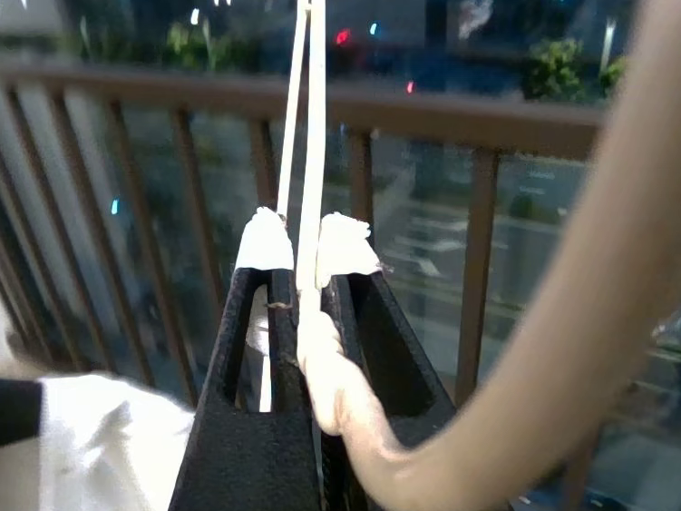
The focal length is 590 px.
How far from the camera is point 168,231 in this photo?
869 millimetres

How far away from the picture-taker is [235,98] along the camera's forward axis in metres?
0.637

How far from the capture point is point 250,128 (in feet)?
2.166

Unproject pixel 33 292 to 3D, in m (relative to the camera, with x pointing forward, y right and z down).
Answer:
(1.272, -0.713, 0.087)

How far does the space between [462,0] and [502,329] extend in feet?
1.067

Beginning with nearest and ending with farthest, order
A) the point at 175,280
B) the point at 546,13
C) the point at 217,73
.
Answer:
the point at 546,13 < the point at 217,73 < the point at 175,280

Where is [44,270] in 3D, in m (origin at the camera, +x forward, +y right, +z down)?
(1.174, -0.631, 0.033)

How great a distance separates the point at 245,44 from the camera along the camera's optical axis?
650 millimetres

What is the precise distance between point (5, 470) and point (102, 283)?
760mm

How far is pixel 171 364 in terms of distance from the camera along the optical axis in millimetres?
1081

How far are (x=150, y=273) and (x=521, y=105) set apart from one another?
0.663 metres

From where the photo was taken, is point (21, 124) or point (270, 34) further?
point (21, 124)

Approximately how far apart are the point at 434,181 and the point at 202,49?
12.80 inches

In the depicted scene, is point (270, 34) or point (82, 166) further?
point (82, 166)

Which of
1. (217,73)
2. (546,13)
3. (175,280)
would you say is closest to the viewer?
(546,13)

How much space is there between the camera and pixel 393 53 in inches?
22.53

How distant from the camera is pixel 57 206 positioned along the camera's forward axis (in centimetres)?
101.0

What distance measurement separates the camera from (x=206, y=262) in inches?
33.23

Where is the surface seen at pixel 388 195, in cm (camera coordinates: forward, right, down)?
(62.0, 4.7, -6.2)

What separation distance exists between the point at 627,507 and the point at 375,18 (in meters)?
0.576

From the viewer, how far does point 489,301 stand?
62.0cm

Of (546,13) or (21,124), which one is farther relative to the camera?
(21,124)

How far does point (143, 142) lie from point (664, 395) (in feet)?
2.200
